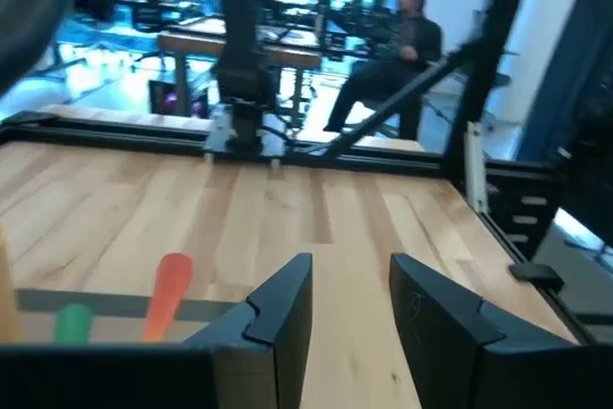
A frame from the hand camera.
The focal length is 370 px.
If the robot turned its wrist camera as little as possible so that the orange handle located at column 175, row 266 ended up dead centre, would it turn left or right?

left

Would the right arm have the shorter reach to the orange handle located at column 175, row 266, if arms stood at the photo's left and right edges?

no

